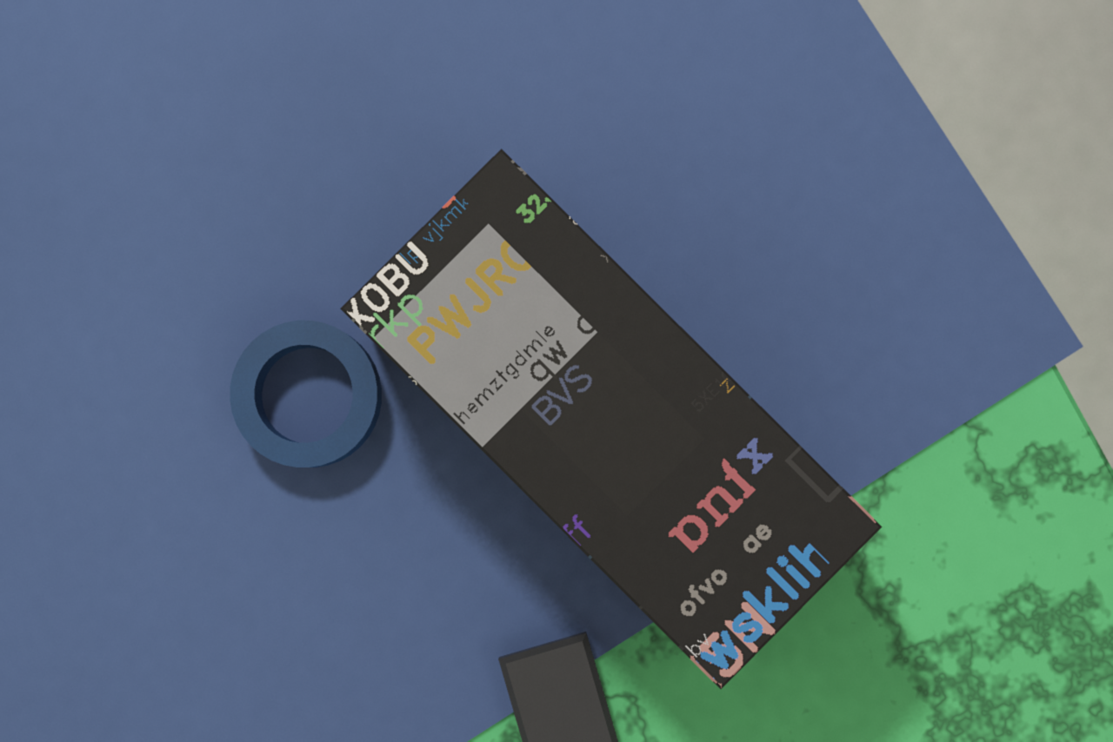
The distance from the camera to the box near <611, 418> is six hundred thirty-seven millimetres.
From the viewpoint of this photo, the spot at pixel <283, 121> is seven hundred thirty-five millimetres away.
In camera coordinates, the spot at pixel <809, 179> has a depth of seven hundred thirty-three millimetres.
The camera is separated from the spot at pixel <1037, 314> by seven hundred thirty-one millimetres.
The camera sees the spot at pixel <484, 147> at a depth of seven hundred thirty-four millimetres.
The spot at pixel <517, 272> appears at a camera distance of six hundred thirty-nine millimetres.
